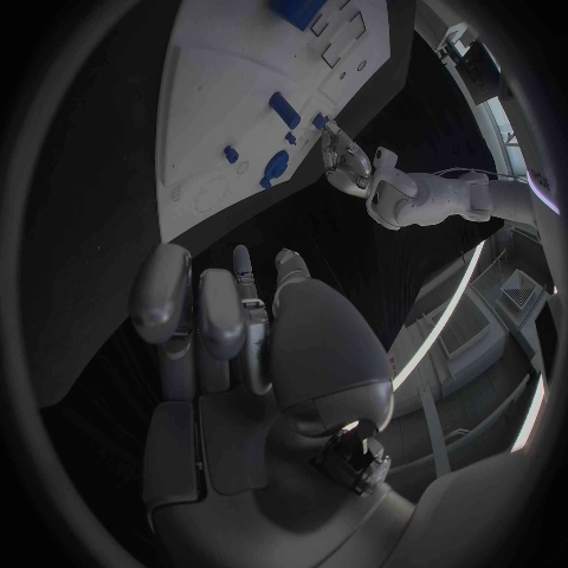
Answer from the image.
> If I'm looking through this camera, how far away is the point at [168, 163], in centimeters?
About 10.6 centimeters from the camera.
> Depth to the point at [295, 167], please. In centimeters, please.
The camera is 40.4 centimeters from the point at [295, 167].
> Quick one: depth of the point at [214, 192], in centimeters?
It's 22.3 centimeters away.
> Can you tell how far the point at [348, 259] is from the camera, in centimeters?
It's about 100.3 centimeters away.
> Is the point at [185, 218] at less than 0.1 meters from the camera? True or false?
False
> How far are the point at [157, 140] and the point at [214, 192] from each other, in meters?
Best guess: 0.132 meters.
